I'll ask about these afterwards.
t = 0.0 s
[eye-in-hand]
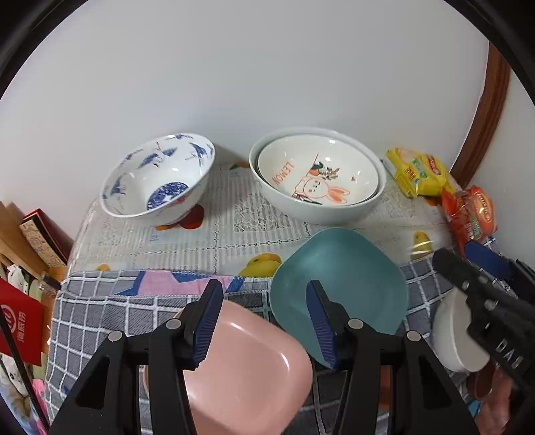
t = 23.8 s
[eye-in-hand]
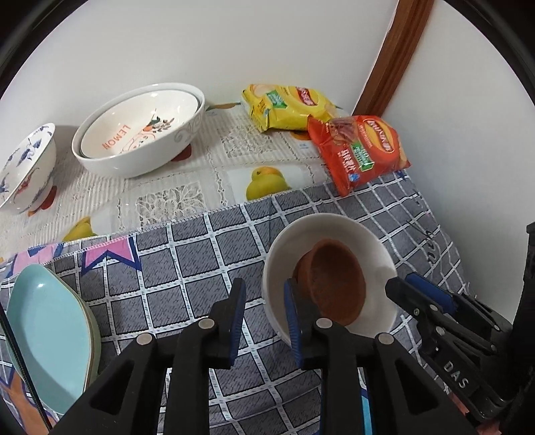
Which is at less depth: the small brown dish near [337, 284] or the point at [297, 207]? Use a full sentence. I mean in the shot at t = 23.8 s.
In the depth comparison of the small brown dish near [337, 284] and the point at [297, 207], the closer one is the small brown dish near [337, 284].

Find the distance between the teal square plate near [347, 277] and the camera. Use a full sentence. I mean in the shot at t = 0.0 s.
The distance from the camera to the teal square plate near [347, 277] is 229 mm.

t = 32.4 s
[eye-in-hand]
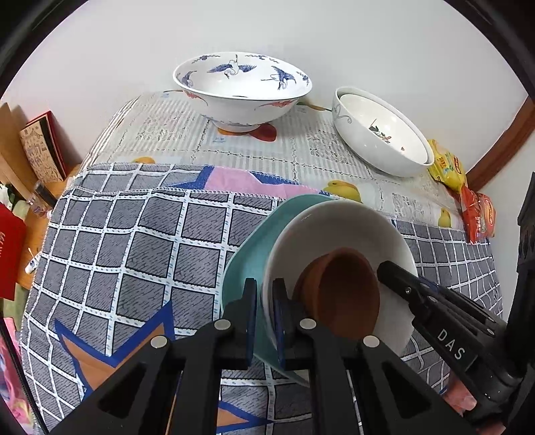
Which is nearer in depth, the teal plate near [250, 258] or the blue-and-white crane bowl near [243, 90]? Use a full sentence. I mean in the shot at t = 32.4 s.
Between the teal plate near [250, 258] and the blue-and-white crane bowl near [243, 90], the lens is nearest to the teal plate.

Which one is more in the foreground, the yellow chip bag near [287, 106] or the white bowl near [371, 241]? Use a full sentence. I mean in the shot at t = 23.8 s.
Of the yellow chip bag near [287, 106] and the white bowl near [371, 241], the lower depth value goes to the white bowl.

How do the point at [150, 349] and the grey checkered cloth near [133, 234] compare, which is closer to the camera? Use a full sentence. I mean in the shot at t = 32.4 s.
In the comparison between the point at [150, 349] and the grey checkered cloth near [133, 234], the closer to the camera is the point at [150, 349].

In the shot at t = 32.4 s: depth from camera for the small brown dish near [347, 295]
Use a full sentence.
From where the picture was taken, the small brown dish near [347, 295] is about 129 mm away.

